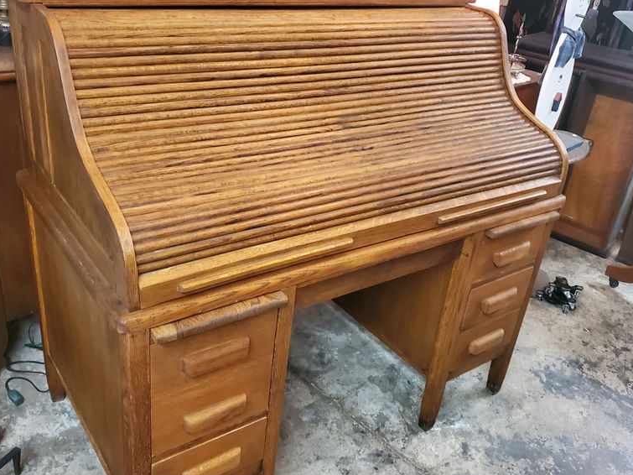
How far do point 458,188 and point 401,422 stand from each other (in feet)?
3.06

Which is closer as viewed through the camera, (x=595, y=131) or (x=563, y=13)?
(x=563, y=13)

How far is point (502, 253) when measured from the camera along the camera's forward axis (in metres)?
1.85

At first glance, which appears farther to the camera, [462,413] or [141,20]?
[462,413]

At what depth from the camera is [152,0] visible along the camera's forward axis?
134cm

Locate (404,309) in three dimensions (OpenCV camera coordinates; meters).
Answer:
(0.29, 0.24, 2.11)

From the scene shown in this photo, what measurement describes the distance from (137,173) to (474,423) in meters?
1.53

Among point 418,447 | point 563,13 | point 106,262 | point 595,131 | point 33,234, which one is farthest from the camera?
point 595,131

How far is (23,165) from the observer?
1847mm

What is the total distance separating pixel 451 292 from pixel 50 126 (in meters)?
1.16

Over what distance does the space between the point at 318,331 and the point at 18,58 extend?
1.53 meters

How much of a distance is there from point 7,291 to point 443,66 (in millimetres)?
1522

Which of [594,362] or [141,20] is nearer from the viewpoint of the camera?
[141,20]

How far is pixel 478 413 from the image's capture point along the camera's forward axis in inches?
88.2

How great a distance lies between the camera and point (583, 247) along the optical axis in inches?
136

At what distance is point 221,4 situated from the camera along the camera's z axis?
1437 mm

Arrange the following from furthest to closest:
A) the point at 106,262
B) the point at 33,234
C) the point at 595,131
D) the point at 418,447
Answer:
the point at 595,131, the point at 418,447, the point at 33,234, the point at 106,262

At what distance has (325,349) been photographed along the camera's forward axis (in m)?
2.46

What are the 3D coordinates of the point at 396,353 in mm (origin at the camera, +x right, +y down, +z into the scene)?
(277, 404, 2211)

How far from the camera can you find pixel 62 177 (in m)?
1.35

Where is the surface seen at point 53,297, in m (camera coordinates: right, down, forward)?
(-0.72, 0.16, 1.71)

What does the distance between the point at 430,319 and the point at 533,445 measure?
23.3 inches

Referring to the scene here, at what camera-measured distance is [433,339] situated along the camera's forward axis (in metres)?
2.01
